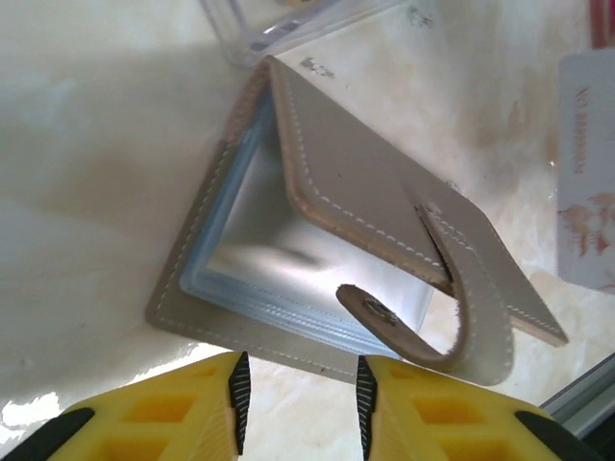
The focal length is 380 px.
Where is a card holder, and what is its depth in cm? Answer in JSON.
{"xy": [308, 206], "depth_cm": 6.5}
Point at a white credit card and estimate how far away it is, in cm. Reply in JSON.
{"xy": [586, 181], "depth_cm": 11.1}
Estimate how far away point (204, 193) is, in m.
0.116
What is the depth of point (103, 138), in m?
0.101
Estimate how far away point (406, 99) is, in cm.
15.1
